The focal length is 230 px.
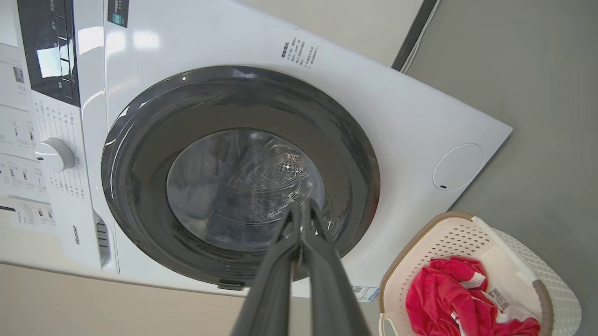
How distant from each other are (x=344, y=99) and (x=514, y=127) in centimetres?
35.7

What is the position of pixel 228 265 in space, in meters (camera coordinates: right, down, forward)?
(-0.162, 0.222, 0.521)

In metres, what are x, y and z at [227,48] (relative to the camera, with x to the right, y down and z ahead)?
(-0.098, -0.166, 0.308)

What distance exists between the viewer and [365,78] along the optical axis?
34.6 centimetres

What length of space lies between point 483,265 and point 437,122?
26.3 cm

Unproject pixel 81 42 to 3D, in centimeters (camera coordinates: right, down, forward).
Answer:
(-29.1, -17.0, 28.7)

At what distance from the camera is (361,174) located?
37.7cm

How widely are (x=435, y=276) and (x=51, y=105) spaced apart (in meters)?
0.683

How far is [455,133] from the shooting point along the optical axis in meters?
0.410

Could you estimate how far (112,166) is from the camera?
0.345m

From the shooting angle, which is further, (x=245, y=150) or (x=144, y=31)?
(x=245, y=150)

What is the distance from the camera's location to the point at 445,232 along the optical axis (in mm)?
382

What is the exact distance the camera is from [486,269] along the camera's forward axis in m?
0.385

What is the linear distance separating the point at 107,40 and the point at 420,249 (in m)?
0.572

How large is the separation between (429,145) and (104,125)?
0.545m

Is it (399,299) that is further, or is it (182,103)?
(399,299)

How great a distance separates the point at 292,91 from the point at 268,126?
0.060 metres

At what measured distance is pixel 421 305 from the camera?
0.388 m

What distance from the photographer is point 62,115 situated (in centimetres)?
33.9

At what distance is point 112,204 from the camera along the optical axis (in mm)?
377
